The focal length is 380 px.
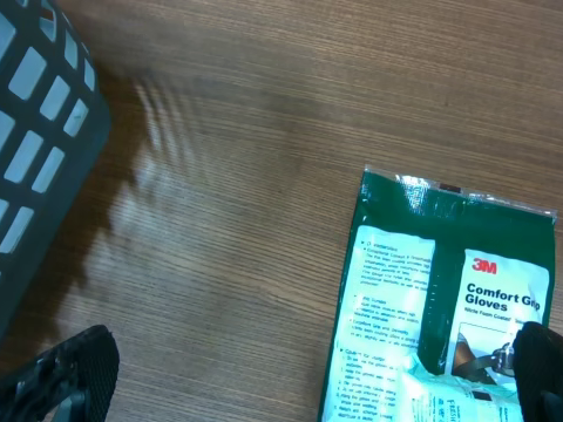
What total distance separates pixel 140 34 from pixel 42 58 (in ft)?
0.382

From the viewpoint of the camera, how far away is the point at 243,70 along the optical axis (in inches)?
11.58

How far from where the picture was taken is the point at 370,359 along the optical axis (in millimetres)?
224

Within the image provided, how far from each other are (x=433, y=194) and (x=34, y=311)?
27.8cm

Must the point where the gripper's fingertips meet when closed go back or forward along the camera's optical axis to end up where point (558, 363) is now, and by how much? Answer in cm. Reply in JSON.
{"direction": "back", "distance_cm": 2.3}

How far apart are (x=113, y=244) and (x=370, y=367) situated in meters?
0.187

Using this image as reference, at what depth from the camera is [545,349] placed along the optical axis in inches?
3.00

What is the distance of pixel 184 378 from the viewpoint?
9.72 inches

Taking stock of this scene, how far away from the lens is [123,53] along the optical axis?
0.996 feet

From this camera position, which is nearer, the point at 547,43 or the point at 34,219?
the point at 34,219

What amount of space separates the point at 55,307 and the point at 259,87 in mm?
207

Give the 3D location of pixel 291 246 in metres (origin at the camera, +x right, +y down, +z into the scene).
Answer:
(0.007, 0.024, 0.261)

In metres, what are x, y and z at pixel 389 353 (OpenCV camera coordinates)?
(0.066, 0.086, 0.224)

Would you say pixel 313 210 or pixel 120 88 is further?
pixel 120 88

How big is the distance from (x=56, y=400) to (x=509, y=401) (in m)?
0.212

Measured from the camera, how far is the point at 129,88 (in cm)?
29.6

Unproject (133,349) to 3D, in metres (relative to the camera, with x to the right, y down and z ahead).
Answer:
(-0.095, 0.089, 0.253)

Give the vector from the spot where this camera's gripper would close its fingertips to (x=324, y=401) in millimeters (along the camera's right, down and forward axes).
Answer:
(18, 79, 128)

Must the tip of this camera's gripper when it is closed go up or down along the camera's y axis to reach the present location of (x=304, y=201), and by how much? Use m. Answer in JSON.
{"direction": "up", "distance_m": 0.041}

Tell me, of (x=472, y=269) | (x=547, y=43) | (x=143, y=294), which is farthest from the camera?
(x=547, y=43)

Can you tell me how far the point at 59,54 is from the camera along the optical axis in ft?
0.705

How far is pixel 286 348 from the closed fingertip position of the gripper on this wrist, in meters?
0.161

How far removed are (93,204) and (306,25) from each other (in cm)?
20.9

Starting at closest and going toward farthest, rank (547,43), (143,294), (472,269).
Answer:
(472,269), (143,294), (547,43)

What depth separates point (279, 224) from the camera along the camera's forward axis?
265 mm

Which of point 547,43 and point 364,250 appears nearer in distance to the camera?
point 364,250

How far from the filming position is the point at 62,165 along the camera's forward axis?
249 mm
